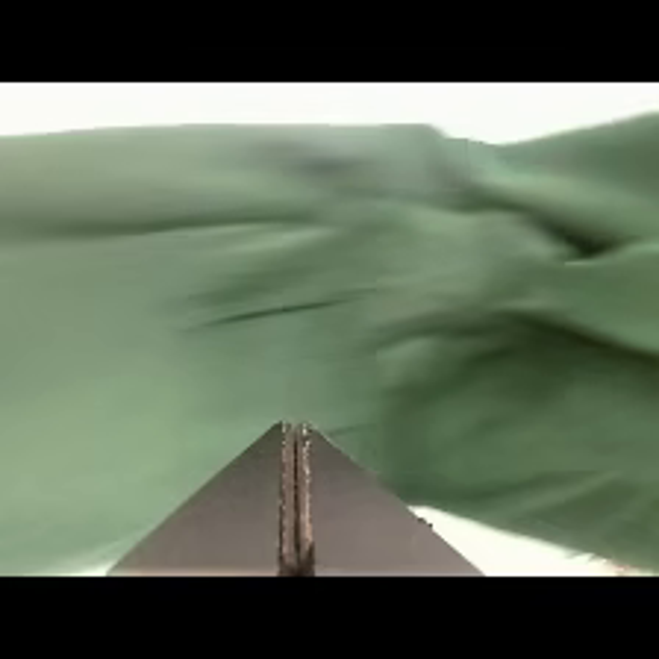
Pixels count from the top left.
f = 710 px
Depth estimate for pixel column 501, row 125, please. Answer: approx. 32.7 cm
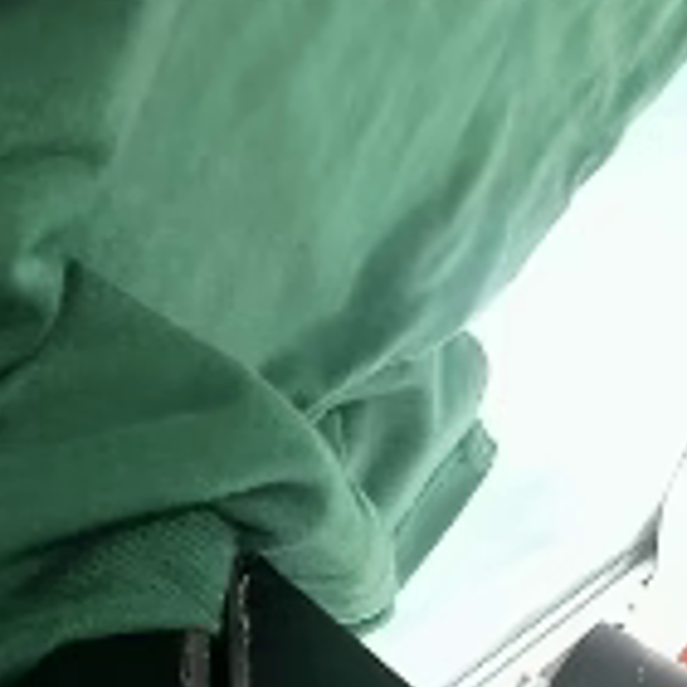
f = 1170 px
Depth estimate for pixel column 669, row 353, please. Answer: approx. 55.1 cm
